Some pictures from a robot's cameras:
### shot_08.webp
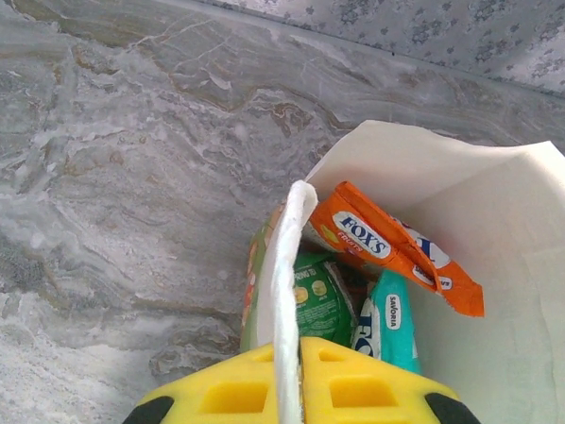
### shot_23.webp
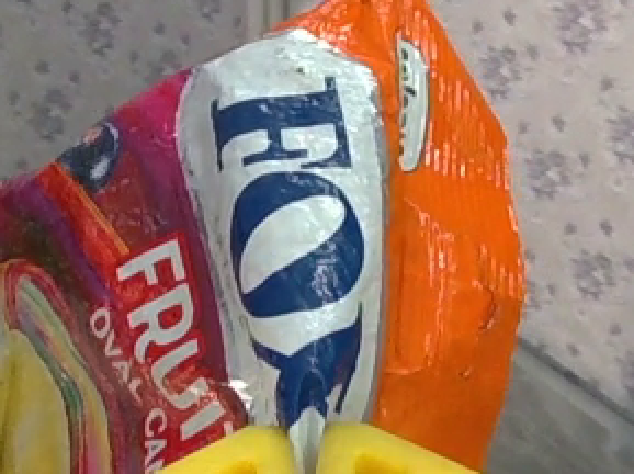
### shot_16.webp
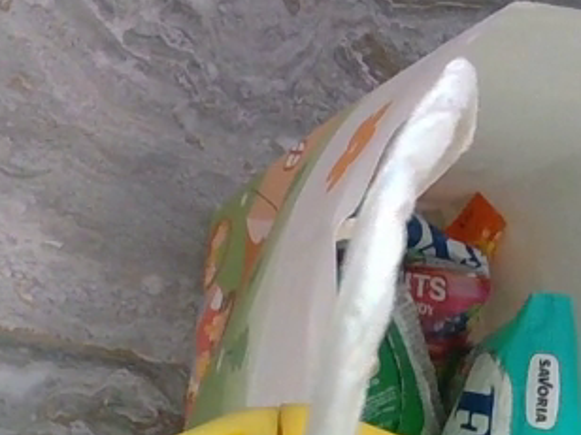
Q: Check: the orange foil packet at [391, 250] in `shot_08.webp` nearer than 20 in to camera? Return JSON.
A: {"estimate": true}
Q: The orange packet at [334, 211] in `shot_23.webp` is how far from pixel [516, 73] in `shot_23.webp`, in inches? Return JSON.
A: {"estimate_in": 22.8}
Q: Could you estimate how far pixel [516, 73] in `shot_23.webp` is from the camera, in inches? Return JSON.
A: {"estimate_in": 25.6}
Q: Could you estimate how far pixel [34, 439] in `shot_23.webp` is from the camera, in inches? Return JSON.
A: {"estimate_in": 5.5}
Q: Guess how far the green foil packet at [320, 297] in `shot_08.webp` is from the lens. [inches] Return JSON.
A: {"estimate_in": 10.5}
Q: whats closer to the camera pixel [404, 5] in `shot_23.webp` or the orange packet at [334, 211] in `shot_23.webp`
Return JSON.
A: {"estimate": "orange packet at [334, 211] in `shot_23.webp`"}
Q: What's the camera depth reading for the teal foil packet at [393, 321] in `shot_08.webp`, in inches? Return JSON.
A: {"estimate_in": 9.9}
